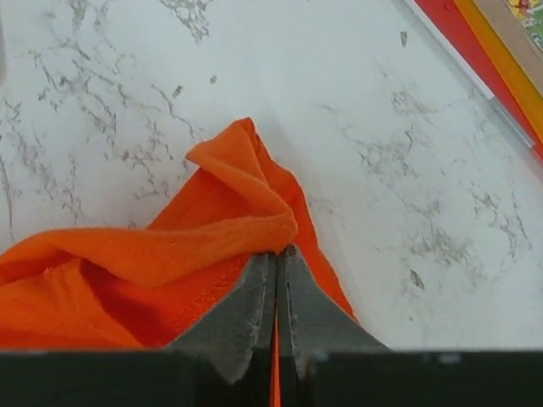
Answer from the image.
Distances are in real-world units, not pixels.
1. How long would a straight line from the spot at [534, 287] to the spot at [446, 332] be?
The distance of the spot at [534, 287] from the spot at [446, 332] is about 0.066 m.
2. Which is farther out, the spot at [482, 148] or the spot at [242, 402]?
Of the spot at [482, 148] and the spot at [242, 402], the more distant from the viewpoint is the spot at [482, 148].
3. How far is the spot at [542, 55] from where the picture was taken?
The spot at [542, 55] is at a depth of 0.327 m.
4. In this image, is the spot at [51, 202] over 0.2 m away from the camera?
Yes
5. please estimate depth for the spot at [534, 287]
In camera coordinates, the spot at [534, 287] has a depth of 0.330 m.
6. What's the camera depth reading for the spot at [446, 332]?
The estimated depth of the spot at [446, 332] from the camera is 0.322 m.
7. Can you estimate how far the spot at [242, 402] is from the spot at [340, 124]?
Straight-line distance, the spot at [340, 124] to the spot at [242, 402]: 0.323 m.
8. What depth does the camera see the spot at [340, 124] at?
In this image, the depth of the spot at [340, 124] is roughly 0.357 m.
